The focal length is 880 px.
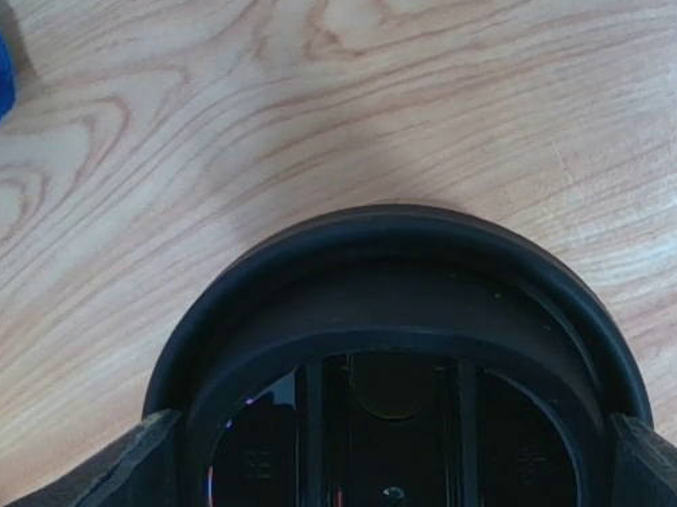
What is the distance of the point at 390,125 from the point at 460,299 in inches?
4.07

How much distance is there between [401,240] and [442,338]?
0.020m

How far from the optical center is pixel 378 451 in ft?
0.455

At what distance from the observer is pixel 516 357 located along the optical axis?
0.124 meters

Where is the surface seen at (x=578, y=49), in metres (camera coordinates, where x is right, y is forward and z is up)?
(0.059, 0.217, 0.050)

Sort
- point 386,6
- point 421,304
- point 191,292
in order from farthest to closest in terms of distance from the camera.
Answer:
point 191,292 → point 386,6 → point 421,304

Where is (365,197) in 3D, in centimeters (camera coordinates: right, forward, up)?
(0.8, 23.1, 1.4)

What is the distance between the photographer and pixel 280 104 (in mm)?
228

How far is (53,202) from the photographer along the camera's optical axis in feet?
0.789

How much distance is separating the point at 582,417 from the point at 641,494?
1.4cm

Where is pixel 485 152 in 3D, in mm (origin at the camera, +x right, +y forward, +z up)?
(38, 225, 26)

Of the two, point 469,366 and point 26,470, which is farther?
point 26,470

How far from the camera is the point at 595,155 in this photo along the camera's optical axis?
0.730 ft

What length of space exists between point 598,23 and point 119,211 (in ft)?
0.433

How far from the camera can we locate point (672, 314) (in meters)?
0.230

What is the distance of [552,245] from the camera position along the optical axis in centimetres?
22.9

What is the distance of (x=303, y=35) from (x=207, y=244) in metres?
0.060

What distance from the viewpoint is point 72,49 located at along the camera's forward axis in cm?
23.0

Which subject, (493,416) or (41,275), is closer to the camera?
(493,416)

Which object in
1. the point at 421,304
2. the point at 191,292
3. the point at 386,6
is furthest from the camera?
the point at 191,292

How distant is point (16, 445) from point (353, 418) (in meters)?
0.159

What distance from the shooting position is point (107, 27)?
8.96 inches

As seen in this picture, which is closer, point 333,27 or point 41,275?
point 333,27
